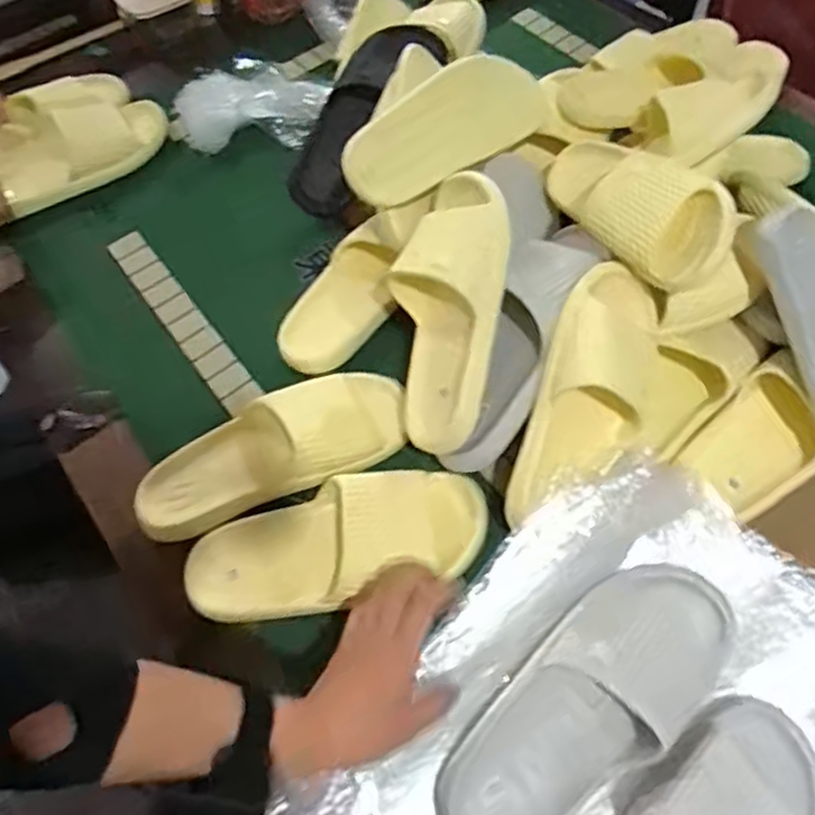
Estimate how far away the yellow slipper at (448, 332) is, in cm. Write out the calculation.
Opposite edges: (471, 171), (419, 451)
True size across the view ≈ 26.3 cm
Apparent size = √((471 − 419)² + (451 − 171)²) = 285 px
Focal length ≈ 730 px
Depth = focal length × true size / apparent size = 730 × 26.3 / 285 = 67.4 cm
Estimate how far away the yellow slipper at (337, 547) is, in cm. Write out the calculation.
Opposite edges: (184, 586), (487, 501)
True size across the view ≈ 27.2 cm
Apparent size = √((487 − 184)² + (586 − 501)²) = 315 px
Depth = focal length × true size / apparent size = 730 × 27.2 / 315 = 63.0 cm
